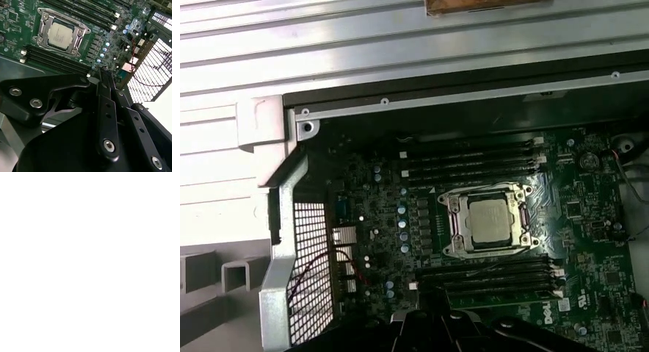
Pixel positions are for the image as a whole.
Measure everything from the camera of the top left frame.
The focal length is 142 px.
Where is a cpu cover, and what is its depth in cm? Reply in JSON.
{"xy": [43, 26], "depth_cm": 26.6}
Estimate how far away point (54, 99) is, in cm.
9.5
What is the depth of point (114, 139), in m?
0.07
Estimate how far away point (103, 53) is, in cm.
30.1
